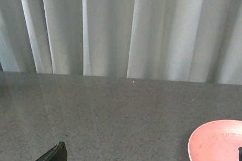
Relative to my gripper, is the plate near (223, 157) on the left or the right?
Right.
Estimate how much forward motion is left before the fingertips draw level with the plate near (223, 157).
Approximately 24 cm.
